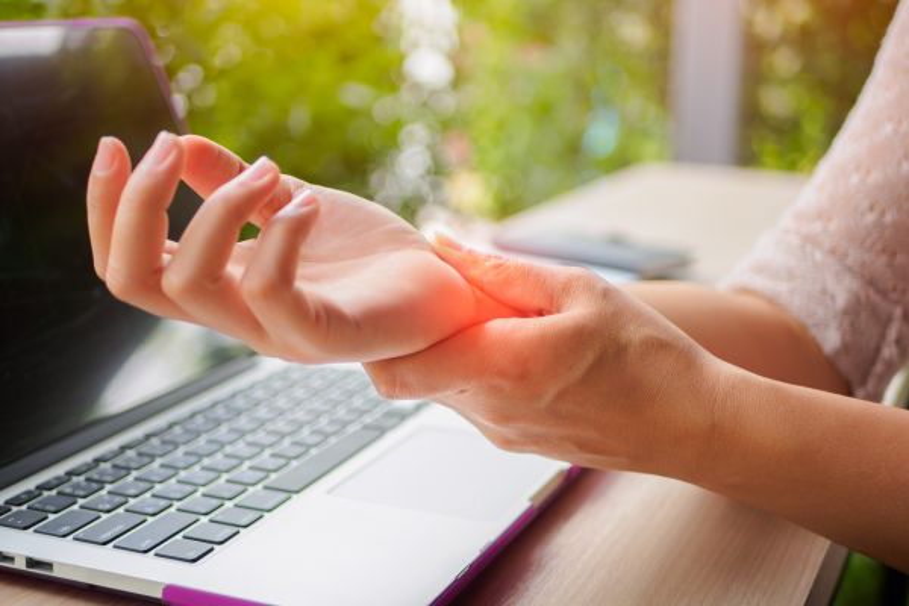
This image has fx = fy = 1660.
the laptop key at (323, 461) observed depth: 82 centimeters.
